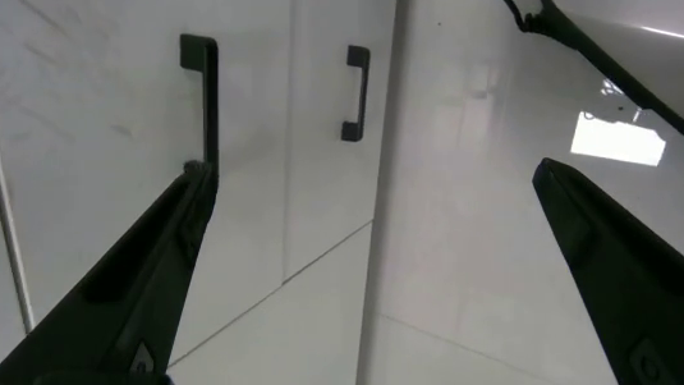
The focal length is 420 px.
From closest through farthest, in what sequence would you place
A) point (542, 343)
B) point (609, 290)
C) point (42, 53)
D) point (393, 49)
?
point (609, 290) → point (42, 53) → point (393, 49) → point (542, 343)

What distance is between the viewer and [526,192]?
587 millimetres

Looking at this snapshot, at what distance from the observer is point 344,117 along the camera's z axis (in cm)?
42.0

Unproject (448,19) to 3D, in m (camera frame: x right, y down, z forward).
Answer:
(0.152, -0.244, 0.594)

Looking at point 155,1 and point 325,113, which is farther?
point 325,113

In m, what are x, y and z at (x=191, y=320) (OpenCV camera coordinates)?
(-0.112, 0.096, 0.314)

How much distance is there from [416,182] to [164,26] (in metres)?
0.488

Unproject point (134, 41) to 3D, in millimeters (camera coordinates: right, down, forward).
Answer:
(-115, -84, 237)

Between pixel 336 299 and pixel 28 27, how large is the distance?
38.7 cm

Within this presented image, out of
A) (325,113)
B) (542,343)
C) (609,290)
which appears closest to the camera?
(609,290)

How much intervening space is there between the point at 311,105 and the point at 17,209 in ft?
0.754

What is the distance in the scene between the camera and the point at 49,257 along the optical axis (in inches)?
8.84

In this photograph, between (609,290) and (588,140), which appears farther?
(588,140)

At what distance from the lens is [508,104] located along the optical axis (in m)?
0.575

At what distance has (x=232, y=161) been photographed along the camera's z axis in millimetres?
313

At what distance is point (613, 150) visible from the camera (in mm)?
520

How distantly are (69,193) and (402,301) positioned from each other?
0.604 m

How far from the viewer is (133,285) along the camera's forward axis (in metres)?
0.079

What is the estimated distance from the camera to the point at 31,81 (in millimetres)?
201

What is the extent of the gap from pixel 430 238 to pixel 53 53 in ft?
1.877

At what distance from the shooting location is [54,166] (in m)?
0.217

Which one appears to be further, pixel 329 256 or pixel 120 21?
pixel 329 256

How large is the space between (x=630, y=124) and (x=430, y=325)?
429 mm
